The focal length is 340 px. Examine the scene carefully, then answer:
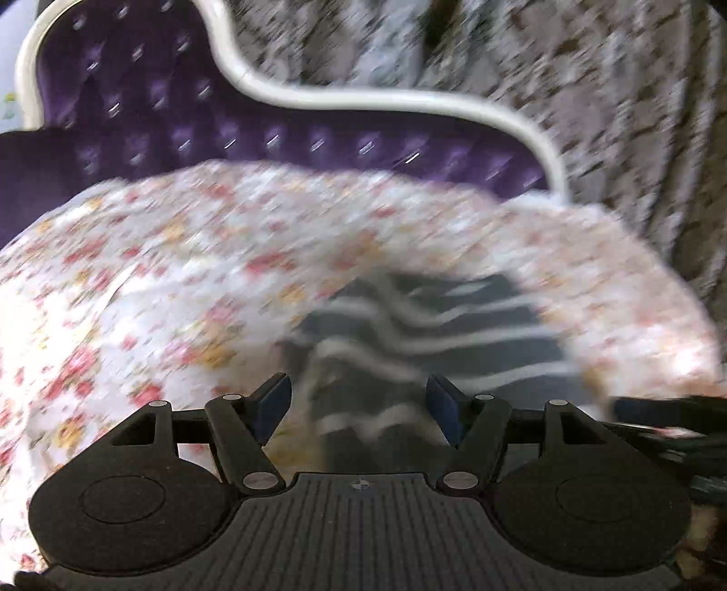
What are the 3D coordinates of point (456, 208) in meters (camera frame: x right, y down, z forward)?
(0.168, -0.163, 0.551)

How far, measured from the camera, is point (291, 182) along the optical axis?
542 millimetres

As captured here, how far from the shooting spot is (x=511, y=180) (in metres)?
0.662

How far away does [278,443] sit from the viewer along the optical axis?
18.5 cm

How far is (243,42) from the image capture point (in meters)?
0.527

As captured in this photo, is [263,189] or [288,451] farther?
[263,189]

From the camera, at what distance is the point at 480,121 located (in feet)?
2.024

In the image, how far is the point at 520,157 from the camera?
2.100 feet

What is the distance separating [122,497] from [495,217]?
0.615 m

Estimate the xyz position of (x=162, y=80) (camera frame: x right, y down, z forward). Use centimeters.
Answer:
(-39.8, -45.0, 48.7)

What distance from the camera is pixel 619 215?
695 millimetres

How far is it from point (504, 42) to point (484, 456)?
77.8cm

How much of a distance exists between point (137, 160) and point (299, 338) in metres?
0.612

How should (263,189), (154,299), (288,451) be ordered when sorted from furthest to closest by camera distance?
(263,189) > (154,299) > (288,451)

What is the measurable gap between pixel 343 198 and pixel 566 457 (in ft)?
1.612

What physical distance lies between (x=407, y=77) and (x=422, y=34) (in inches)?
4.22

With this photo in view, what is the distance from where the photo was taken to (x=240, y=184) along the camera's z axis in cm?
50.4

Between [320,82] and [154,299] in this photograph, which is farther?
[320,82]

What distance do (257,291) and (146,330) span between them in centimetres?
10.5

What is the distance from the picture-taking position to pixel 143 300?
250mm

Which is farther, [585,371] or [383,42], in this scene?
[383,42]

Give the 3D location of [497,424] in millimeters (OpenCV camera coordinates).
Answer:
(37, 33, 82)

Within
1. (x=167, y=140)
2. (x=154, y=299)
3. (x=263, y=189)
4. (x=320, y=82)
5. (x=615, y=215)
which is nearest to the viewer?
(x=154, y=299)
